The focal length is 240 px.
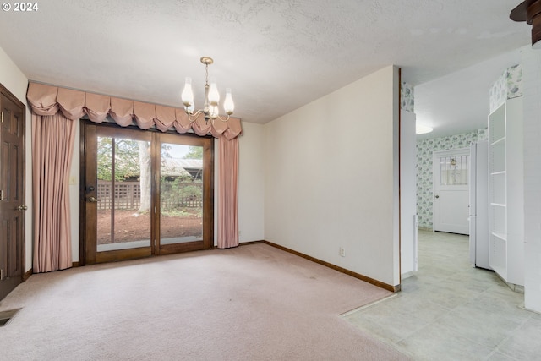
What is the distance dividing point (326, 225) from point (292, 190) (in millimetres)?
1063

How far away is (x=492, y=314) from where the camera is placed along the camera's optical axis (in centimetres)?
231

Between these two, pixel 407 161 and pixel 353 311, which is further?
pixel 407 161

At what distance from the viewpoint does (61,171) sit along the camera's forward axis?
11.6 ft

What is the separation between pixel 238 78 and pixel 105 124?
241 centimetres

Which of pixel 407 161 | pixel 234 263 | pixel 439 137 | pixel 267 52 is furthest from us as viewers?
pixel 439 137

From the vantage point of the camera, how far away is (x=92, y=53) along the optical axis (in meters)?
2.61

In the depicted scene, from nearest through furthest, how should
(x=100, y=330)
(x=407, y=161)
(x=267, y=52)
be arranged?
1. (x=100, y=330)
2. (x=267, y=52)
3. (x=407, y=161)

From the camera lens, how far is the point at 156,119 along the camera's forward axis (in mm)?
4160

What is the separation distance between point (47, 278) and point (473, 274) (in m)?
5.74

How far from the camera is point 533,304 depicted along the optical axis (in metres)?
2.35

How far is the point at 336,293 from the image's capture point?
2.74m

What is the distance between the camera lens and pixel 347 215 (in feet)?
11.2

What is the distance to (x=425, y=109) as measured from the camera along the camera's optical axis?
4570 mm

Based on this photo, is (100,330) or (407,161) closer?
(100,330)

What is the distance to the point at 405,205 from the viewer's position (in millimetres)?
3236

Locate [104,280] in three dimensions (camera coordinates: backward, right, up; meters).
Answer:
(-3.14, -2.14, -1.28)

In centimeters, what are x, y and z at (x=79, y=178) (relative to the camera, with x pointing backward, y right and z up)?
(-376, -294, 3)

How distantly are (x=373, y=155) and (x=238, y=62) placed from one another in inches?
77.5

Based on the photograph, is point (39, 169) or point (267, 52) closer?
point (267, 52)

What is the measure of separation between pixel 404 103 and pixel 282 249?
10.5 ft

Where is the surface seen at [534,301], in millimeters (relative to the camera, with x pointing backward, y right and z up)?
(-2350, 2539, -1162)

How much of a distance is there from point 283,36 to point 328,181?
2.11 m
